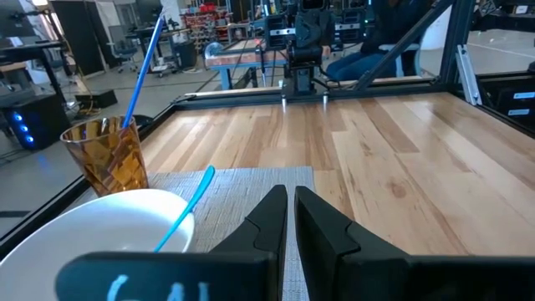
[request] Distance from the jaw tips to the light blue utensil at pixel 185,210 along the approach axis (centimetres)?
[reply] 12.1
[request] Which way, and how far, should the hand shift sideways to be centered on the light blue utensil at pixel 185,210 (centimetres)? Use signs: + is right.
[reply] -8.8
[request] Looking at the gripper, is the bowl at pixel 101,230 off to its left or its right?
[reply] left
